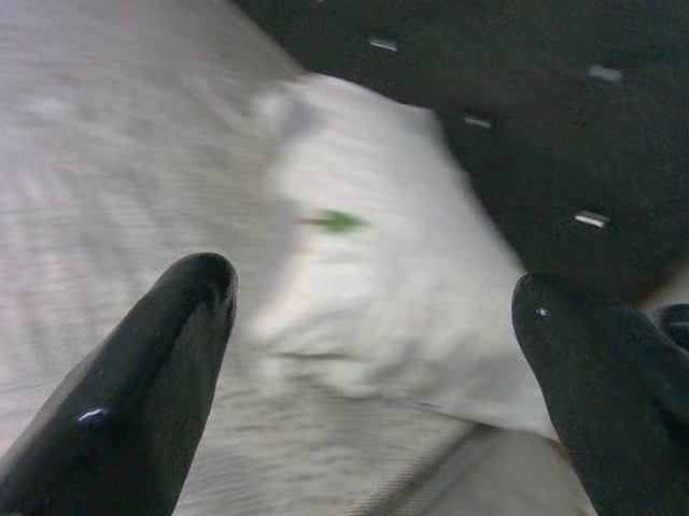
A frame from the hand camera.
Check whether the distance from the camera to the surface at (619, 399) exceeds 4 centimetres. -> Yes
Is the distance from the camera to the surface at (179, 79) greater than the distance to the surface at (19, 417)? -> Yes
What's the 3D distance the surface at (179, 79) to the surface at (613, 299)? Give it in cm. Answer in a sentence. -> I'd say 89.5 centimetres.
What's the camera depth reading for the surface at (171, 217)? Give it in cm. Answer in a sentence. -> I'd say 55.1 centimetres.
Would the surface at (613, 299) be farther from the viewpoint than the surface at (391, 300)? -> No
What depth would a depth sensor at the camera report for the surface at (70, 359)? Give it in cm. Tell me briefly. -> Somewhere near 37.8 centimetres.
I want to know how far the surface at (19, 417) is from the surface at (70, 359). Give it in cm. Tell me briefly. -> 5.7 centimetres
